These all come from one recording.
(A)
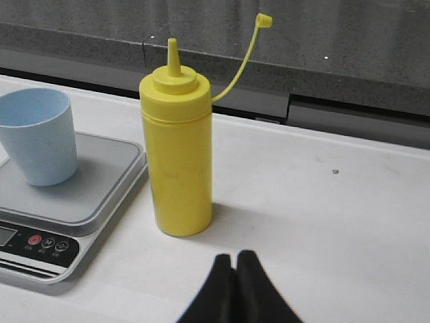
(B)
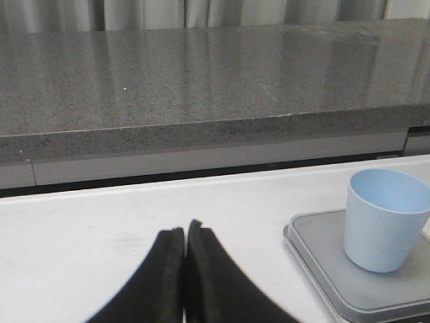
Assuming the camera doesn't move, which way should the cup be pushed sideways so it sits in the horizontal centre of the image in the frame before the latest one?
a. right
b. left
a.
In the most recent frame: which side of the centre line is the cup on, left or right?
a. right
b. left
a.
